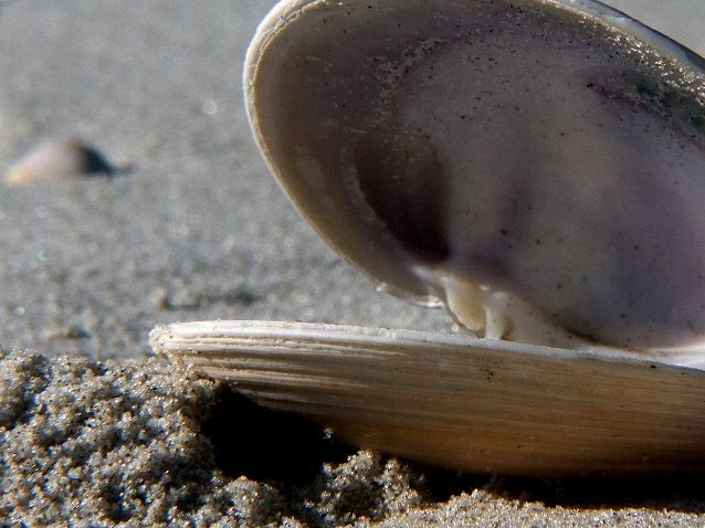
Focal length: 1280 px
The small pebble seen at x=58, y=162 lies at a distance from the small shell fragment seen at x=504, y=399 of about 0.10 meters.
The small pebble seen at x=58, y=162 lies at roughly 0.17 meters from the camera.
